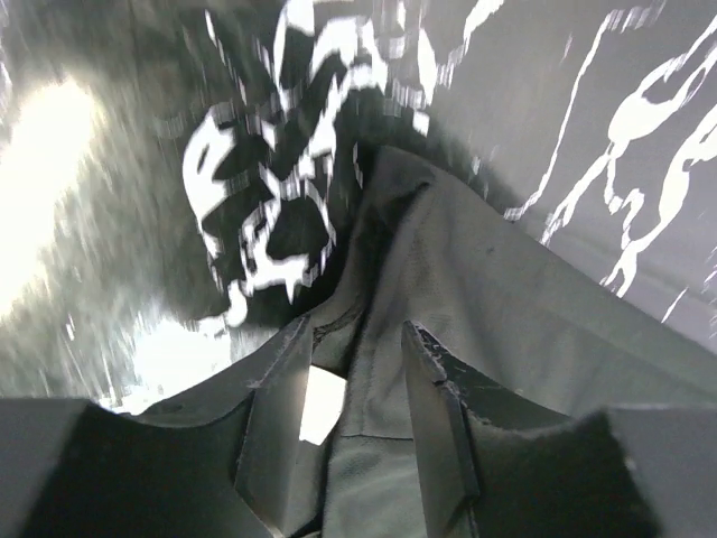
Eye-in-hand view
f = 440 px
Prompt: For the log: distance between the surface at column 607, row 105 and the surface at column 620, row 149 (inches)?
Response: About 0.8 inches.

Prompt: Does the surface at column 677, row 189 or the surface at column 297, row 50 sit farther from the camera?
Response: The surface at column 677, row 189.

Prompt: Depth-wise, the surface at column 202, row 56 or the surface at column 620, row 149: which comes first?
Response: The surface at column 202, row 56.

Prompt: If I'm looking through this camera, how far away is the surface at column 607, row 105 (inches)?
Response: About 6.0 inches.

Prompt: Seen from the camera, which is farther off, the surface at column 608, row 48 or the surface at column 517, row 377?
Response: The surface at column 517, row 377.

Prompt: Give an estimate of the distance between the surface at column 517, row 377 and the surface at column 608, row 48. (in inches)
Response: About 5.3 inches.

